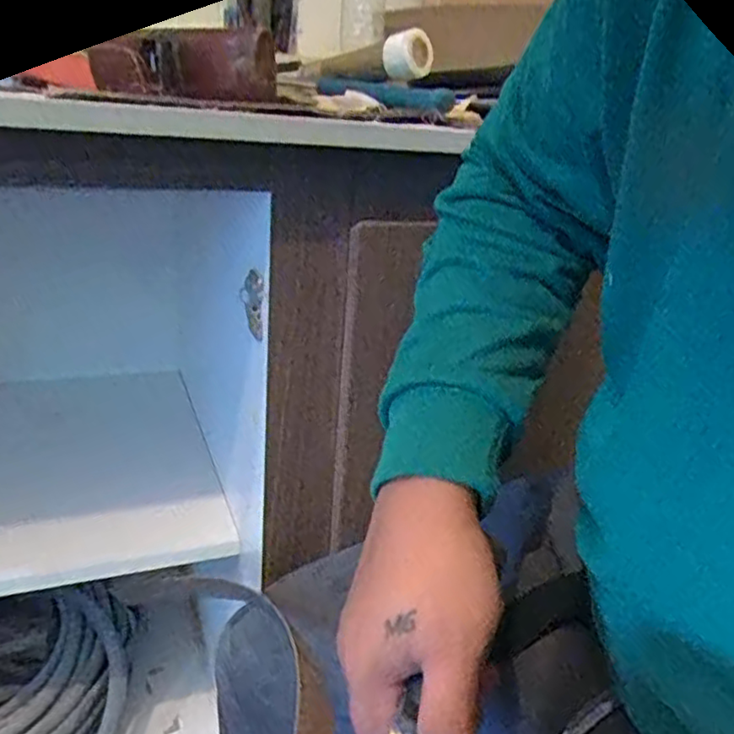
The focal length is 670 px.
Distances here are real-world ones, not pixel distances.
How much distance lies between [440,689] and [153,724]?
31.13 inches

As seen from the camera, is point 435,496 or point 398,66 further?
point 398,66

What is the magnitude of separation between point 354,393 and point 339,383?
0.053ft

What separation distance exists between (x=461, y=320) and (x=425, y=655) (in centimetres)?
16.9

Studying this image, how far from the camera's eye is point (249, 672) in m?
0.504

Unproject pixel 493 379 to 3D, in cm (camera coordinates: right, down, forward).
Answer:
(6.5, 0.6, 34.1)

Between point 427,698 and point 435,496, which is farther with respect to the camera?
point 435,496

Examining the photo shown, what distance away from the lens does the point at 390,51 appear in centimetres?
50.2

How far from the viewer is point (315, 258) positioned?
0.486 meters

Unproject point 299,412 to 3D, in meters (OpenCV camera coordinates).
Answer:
(-0.054, 0.036, 0.533)

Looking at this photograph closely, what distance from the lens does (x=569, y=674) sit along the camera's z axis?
0.383m

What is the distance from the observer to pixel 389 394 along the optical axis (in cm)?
35.5

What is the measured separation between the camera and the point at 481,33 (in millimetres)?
976

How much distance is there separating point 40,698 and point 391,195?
71.4 centimetres

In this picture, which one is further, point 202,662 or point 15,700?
point 202,662

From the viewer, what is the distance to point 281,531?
569 mm

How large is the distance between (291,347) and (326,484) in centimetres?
12.7

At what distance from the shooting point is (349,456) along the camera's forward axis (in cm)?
55.1

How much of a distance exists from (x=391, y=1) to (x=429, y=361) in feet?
2.206

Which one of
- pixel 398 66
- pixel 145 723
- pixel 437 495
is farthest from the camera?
pixel 145 723

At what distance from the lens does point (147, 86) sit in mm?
503

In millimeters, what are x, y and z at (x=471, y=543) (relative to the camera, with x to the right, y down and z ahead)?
(46, 79, 298)

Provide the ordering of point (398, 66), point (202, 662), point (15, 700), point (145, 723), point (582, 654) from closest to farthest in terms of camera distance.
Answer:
point (582, 654)
point (398, 66)
point (15, 700)
point (145, 723)
point (202, 662)
